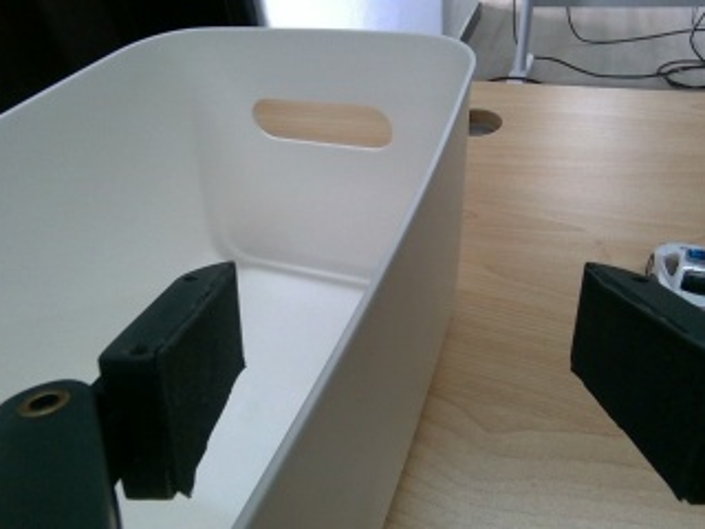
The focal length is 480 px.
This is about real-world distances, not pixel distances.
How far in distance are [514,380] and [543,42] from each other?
2.19 metres

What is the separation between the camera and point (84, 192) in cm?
24.3

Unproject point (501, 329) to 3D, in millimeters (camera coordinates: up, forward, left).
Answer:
(-37, 270, -85)

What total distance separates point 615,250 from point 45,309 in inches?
12.82

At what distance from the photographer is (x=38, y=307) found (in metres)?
0.23

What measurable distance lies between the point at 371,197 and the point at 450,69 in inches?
3.39

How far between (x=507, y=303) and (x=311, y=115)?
0.982ft

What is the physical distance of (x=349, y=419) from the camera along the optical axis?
9.5 cm

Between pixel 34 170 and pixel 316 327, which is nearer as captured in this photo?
pixel 34 170

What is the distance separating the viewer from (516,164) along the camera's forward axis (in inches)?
15.07

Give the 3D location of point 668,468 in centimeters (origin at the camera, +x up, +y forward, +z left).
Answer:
(-3.2, 7.3, -4.9)

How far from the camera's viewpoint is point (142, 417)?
0.07m

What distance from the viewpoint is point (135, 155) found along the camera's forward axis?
26.7 centimetres

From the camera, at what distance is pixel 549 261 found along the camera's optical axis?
30.3 cm

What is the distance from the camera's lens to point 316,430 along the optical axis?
7.9 cm

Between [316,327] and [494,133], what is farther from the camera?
[494,133]

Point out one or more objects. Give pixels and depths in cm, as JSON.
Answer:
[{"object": "bin", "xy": [122, 186], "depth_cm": 26.2}, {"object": "car", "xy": [703, 278], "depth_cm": 23.8}]

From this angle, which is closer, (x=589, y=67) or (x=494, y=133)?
(x=494, y=133)
